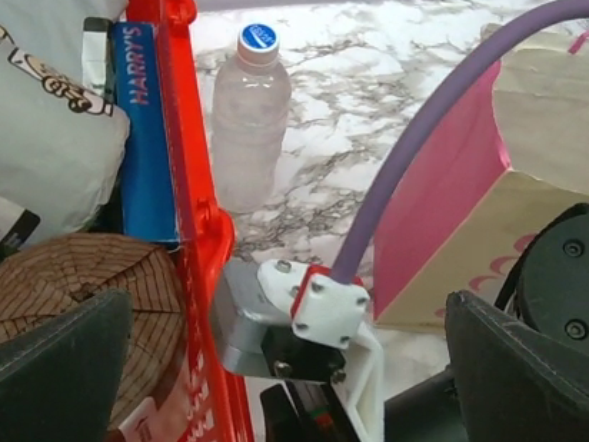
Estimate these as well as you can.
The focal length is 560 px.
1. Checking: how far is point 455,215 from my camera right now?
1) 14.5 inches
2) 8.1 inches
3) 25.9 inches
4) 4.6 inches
1) 14.5 inches
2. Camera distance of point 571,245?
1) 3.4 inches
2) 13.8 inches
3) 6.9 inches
3) 6.9 inches
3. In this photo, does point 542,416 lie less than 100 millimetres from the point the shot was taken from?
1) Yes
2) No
1) Yes
